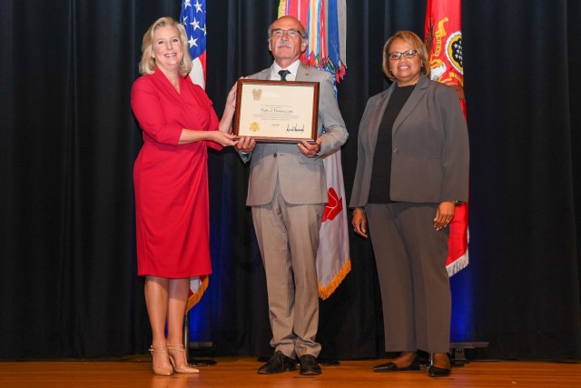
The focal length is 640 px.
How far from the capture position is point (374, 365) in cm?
349

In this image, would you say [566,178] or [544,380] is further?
[566,178]

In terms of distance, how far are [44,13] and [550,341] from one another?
12.3 ft

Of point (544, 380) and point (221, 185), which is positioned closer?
point (544, 380)

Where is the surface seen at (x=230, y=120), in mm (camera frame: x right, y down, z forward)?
(-319, -388, 3354)

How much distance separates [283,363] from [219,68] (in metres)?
1.91

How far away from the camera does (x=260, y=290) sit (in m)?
3.87

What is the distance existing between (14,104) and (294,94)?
191 cm

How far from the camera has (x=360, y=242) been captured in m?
3.97

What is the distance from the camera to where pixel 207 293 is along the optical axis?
155 inches

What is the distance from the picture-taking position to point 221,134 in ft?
10.3

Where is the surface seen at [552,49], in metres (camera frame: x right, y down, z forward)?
(1.64, -0.90, 3.97)

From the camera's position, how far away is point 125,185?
392cm

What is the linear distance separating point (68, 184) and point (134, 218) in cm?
46

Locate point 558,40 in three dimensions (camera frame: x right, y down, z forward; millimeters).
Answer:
(1669, -955, 3953)

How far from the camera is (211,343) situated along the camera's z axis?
3.67 meters

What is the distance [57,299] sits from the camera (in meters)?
3.88

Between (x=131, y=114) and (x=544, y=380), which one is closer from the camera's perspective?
(x=544, y=380)

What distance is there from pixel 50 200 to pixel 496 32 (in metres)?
2.98

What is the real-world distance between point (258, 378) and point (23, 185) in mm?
1957

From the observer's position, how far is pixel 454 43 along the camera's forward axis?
3.64 metres
